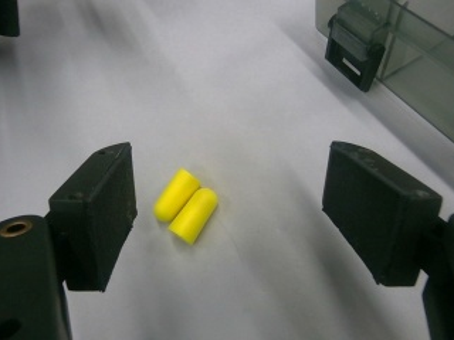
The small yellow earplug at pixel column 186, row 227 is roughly 1.1 cm across.
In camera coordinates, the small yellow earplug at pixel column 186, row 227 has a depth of 12.6 cm.
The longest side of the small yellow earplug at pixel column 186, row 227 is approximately 2.3 cm.
